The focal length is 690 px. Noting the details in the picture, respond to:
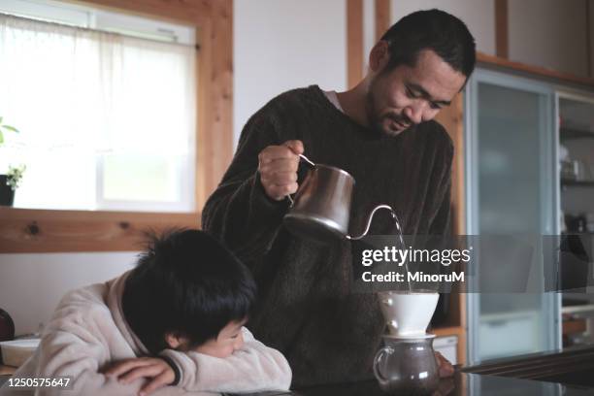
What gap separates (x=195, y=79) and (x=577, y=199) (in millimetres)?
2579

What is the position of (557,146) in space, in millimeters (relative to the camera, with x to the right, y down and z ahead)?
(1421, -283, 3742)

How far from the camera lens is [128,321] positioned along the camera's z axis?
101 cm

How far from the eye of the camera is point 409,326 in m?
0.98

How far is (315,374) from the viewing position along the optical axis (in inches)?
53.7

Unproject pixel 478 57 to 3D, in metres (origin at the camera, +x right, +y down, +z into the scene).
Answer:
(0.88, -0.68, 3.34)

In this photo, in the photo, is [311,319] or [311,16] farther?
[311,16]

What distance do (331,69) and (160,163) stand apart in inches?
38.0

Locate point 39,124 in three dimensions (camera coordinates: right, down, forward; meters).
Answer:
(-0.98, -0.28, 2.60)

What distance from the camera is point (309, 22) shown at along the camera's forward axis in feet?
10.7

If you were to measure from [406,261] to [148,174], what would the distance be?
1717 mm

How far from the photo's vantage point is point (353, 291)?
139 cm

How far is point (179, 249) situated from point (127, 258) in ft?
5.59

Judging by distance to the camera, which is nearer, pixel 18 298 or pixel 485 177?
pixel 18 298

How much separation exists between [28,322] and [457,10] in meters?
2.85

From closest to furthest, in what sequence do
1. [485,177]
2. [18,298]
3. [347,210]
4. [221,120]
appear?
1. [347,210]
2. [18,298]
3. [221,120]
4. [485,177]

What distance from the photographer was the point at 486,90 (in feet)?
11.8

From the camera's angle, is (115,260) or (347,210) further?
(115,260)

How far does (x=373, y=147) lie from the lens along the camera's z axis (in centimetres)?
148

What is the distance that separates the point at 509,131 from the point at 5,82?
8.35 ft

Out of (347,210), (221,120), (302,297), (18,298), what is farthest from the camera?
(221,120)

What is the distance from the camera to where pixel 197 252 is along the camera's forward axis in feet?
3.39

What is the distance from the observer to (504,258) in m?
3.66
